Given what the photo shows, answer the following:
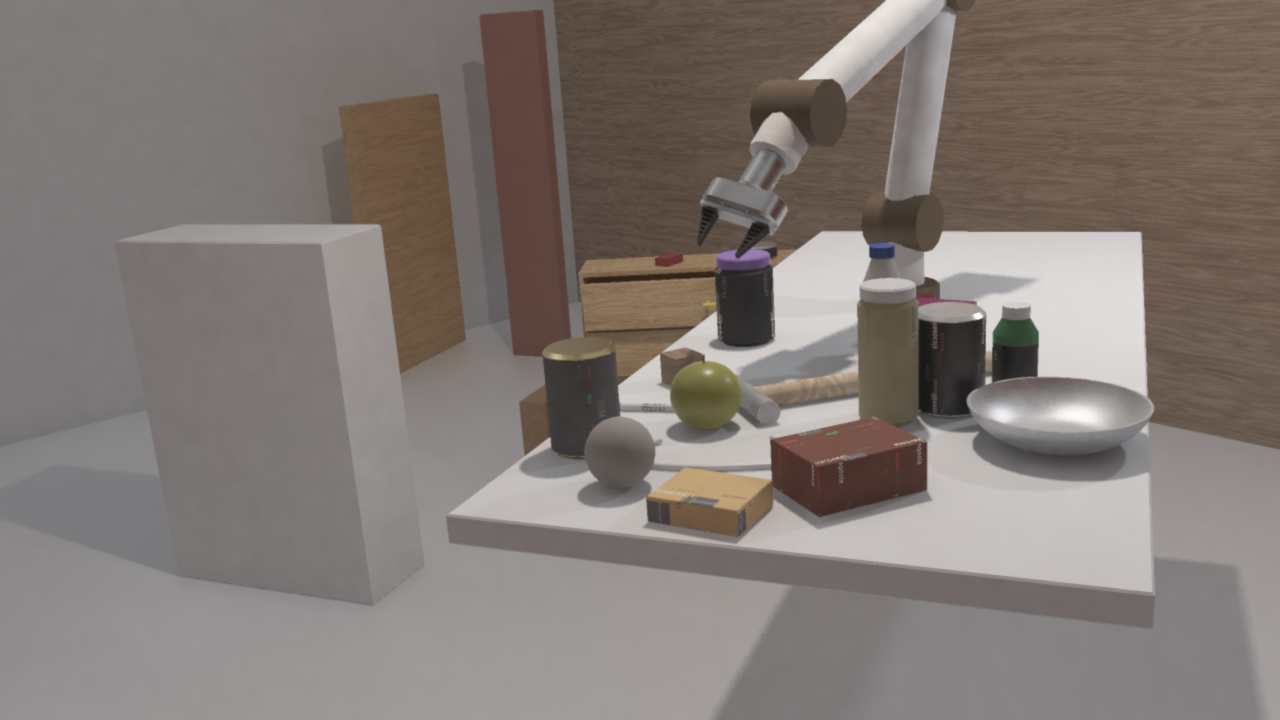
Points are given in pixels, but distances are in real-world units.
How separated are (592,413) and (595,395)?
0.019m

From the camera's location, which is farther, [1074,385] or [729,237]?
[729,237]

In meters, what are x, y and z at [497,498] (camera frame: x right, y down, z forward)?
(-0.134, 0.130, 1.080)

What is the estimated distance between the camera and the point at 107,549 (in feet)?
10.016

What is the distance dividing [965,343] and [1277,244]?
7.663 ft

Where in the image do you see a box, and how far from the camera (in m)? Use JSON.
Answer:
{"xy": [710, 501], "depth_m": 0.979}

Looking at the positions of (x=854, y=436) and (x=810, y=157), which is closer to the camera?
(x=854, y=436)

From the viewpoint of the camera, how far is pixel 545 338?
457.3 cm

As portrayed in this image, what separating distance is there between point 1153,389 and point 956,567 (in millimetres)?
2834

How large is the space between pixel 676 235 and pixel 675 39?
0.800 metres

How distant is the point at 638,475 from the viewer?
1062 mm

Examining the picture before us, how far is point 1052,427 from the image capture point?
3.778 feet

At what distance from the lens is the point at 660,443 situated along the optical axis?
1.191 metres

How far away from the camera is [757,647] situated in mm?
2355

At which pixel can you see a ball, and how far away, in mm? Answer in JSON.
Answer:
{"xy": [620, 452], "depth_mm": 1049}

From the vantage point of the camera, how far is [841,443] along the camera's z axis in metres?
1.027

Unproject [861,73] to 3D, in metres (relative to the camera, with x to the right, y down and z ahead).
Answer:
(0.278, -0.359, 1.443)

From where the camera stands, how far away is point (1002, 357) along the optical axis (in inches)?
49.19

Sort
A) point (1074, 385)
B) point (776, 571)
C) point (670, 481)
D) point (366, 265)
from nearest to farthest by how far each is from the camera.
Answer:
point (776, 571), point (670, 481), point (1074, 385), point (366, 265)
